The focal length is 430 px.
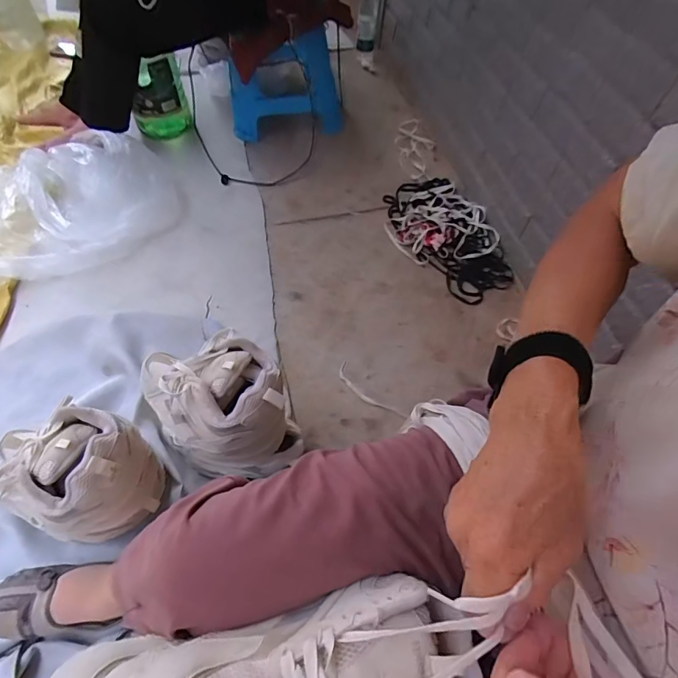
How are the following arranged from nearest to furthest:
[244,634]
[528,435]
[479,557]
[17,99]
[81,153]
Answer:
[479,557], [528,435], [244,634], [81,153], [17,99]

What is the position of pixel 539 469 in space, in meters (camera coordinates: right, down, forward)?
(0.106, 0.070, 0.225)

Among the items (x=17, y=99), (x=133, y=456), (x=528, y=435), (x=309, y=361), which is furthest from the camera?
(x=17, y=99)

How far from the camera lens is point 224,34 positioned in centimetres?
114.6

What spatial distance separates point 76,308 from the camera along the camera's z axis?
3.013ft

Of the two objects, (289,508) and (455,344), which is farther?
(455,344)

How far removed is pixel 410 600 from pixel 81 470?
1.236 ft

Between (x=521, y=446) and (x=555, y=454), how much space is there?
1.7 centimetres

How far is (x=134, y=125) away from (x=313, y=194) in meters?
0.574

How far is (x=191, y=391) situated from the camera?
509 mm

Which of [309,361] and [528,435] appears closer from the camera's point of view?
[528,435]

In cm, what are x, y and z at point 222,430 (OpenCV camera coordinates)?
(-13.6, 10.9, 50.3)

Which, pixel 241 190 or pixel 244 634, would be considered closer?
pixel 244 634

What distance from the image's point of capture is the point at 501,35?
88.0cm

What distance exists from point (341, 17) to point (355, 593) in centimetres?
132.9

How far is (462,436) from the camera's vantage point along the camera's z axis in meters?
0.370

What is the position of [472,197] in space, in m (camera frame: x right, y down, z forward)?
(0.367, -0.383, 1.194)

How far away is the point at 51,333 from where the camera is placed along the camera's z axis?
890 mm

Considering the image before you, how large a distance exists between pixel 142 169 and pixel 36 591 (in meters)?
0.860

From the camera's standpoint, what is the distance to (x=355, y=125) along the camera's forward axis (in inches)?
55.74

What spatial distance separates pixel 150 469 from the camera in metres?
0.567

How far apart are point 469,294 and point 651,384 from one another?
29.61 inches

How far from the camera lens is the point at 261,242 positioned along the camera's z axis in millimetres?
1076
